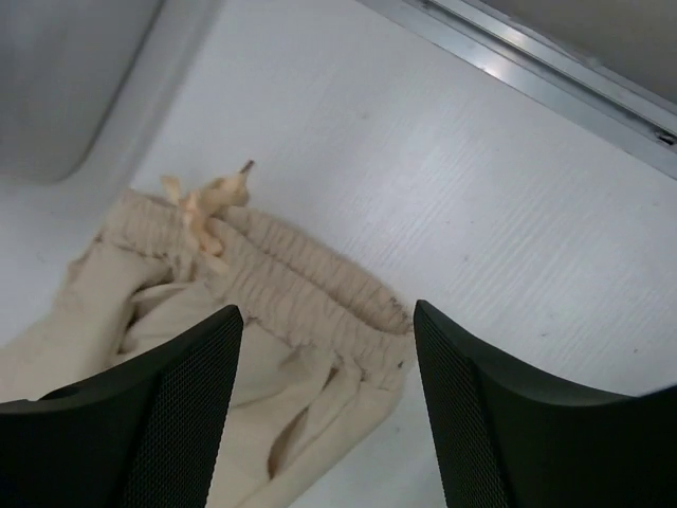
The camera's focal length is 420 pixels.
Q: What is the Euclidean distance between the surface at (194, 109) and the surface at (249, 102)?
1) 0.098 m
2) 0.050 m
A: 2
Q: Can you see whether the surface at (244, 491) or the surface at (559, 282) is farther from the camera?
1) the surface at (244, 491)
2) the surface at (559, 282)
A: 1
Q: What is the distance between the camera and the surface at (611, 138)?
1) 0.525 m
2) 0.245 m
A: 2
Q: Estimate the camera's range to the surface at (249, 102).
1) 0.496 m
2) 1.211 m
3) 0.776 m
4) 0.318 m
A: 4
